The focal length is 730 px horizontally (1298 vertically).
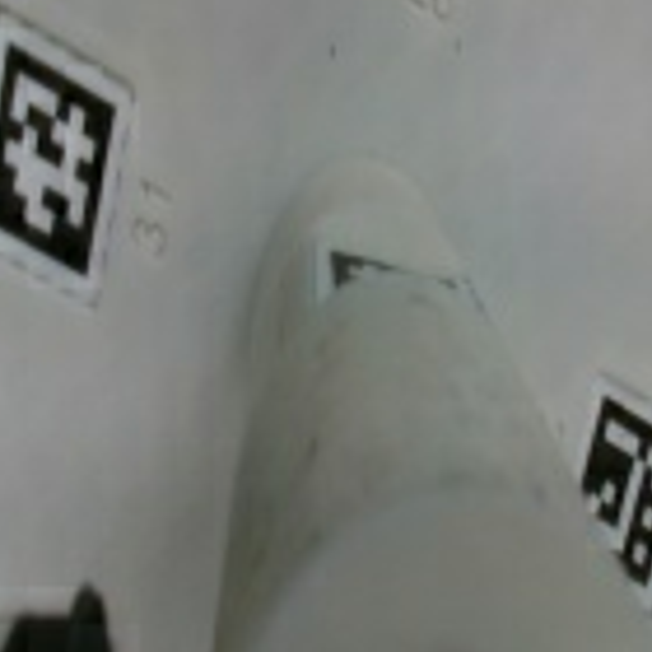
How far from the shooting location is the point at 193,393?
6.10 inches

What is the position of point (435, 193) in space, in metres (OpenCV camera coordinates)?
(0.023, -0.016, 0.151)

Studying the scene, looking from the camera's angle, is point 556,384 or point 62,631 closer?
point 62,631

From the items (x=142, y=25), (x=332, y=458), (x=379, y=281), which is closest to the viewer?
(x=332, y=458)

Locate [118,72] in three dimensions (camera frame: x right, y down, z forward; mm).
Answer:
(-40, -28, 145)

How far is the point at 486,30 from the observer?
14.7 centimetres

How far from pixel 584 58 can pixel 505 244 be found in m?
0.027

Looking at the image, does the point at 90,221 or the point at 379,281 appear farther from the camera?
the point at 90,221

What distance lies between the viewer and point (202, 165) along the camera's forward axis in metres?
0.148

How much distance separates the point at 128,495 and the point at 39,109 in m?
0.047

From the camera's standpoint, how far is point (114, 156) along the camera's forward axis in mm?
147

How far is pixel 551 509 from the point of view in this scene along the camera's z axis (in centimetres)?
5.9

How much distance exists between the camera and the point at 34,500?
157 millimetres

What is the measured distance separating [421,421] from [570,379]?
0.102 meters

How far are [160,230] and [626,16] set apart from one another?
98 millimetres

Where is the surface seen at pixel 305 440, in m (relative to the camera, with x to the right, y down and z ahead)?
(-0.002, 0.006, 0.073)

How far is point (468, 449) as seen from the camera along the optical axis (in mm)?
63

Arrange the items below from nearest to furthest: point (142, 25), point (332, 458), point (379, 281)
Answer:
point (332, 458)
point (379, 281)
point (142, 25)

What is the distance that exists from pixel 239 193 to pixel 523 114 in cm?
5.9

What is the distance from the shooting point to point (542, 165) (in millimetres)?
151

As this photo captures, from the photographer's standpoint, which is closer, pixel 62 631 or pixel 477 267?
pixel 62 631

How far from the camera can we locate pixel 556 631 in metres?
0.059
